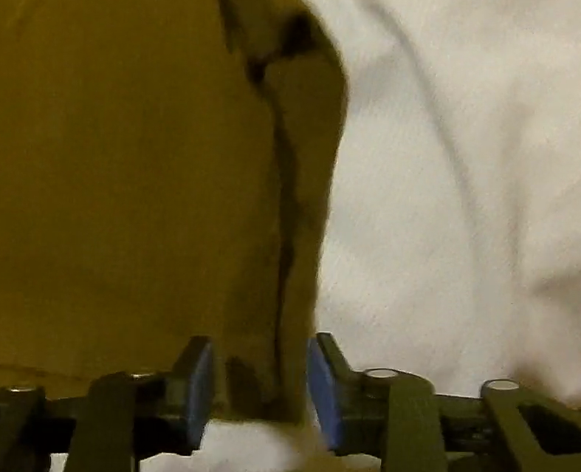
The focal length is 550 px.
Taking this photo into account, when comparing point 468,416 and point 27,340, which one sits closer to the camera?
point 468,416

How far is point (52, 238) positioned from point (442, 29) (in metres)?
0.19

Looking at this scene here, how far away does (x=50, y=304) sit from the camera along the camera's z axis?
0.764ft

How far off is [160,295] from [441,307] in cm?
10.8

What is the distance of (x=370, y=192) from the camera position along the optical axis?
0.20 meters

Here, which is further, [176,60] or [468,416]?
[176,60]

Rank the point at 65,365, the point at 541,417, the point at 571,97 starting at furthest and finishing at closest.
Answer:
the point at 65,365
the point at 571,97
the point at 541,417

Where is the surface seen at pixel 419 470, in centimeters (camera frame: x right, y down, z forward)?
(1.7, 3.0, 6.6)

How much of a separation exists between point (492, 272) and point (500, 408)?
107 mm

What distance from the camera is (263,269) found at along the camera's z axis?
0.668 ft

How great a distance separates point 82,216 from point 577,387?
21.6 cm

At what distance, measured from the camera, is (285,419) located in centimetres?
20.4

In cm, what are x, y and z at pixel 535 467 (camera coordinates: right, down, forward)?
(3.3, 3.1, 6.4)

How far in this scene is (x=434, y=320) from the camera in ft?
0.62

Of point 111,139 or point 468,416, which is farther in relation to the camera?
point 111,139

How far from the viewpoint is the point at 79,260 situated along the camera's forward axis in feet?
0.75

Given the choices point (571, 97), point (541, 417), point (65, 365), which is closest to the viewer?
point (541, 417)

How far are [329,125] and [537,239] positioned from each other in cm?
8.6

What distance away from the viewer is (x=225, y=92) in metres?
0.21

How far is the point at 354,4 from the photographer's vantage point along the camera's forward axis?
0.21 metres

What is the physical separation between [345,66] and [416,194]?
0.187 ft

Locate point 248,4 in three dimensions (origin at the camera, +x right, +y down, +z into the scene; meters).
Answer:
(-0.017, -0.096, 0.214)

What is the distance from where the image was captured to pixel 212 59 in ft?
0.71
